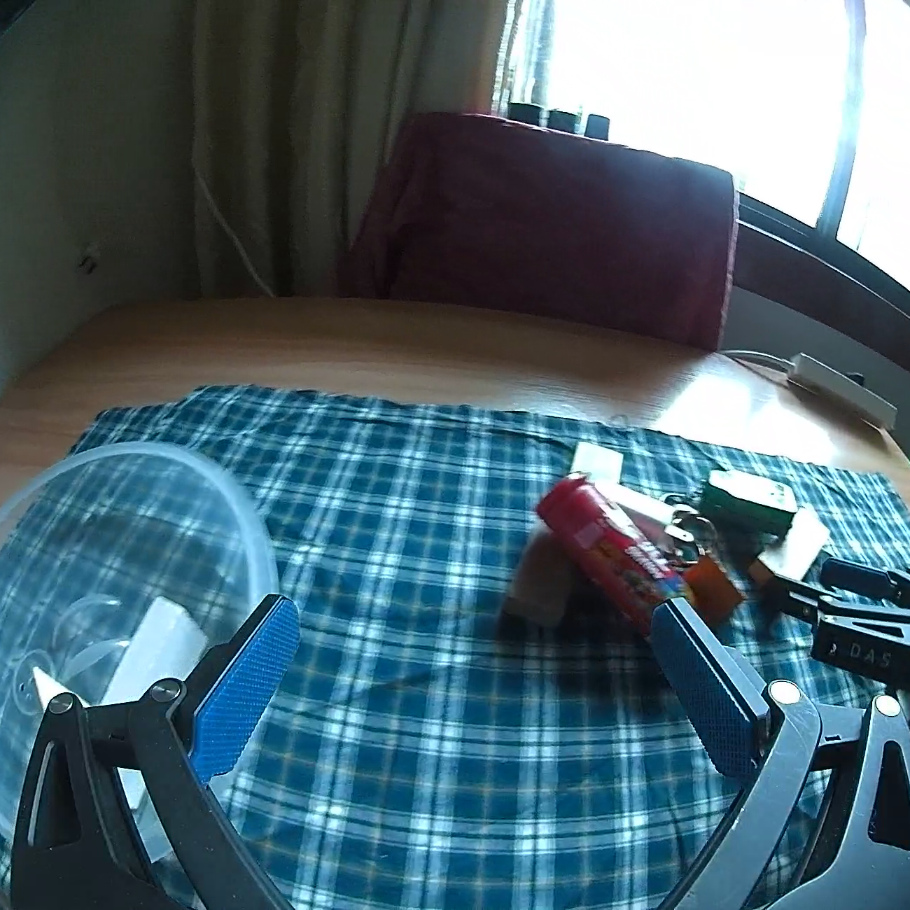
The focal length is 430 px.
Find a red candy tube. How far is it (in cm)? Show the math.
Pixel: (591, 526)
Endpoints: (587, 575), (639, 529)
Apparent size = sqrt((639 - 587)^2 + (575 - 529)^2) = 69 px
Real size ≈ 3.0 cm
Depth = focal length * real size / apparent size = 430 * 3.0 / 69 = 18.7 cm
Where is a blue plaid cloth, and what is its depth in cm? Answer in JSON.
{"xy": [446, 753], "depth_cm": 13.8}
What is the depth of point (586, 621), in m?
0.18
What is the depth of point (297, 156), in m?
0.48
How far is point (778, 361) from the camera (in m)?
0.45
